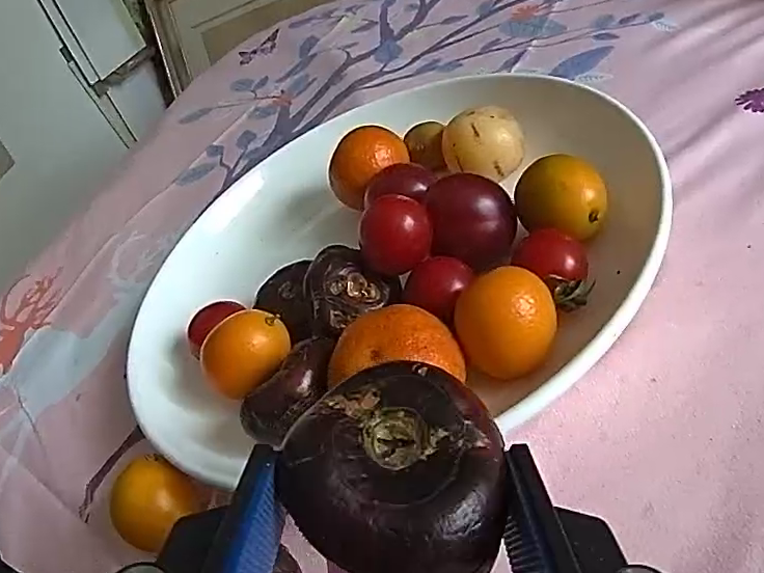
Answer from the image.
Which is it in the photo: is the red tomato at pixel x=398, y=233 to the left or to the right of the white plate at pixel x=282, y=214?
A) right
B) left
A

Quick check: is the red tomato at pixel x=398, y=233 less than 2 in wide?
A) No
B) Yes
B

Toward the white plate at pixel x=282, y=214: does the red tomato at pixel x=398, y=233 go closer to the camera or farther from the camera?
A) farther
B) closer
A

